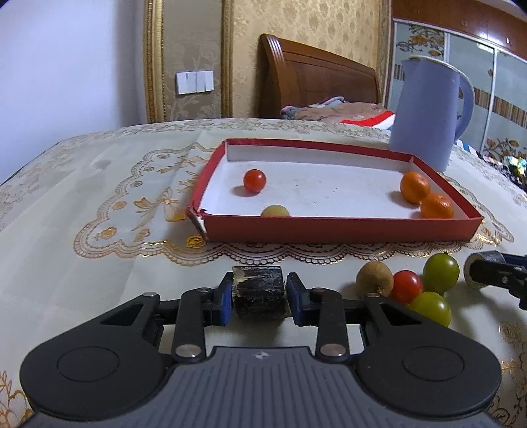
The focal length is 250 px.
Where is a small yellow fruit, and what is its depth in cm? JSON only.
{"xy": [279, 208], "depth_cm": 21.4}
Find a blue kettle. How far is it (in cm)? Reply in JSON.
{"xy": [427, 126], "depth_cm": 37.9}
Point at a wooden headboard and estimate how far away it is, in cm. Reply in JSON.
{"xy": [304, 74], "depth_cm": 124.7}
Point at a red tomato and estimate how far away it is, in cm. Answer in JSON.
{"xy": [407, 288], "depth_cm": 15.0}
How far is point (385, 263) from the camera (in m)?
0.196
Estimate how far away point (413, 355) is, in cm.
5.0
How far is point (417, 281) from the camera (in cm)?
15.2
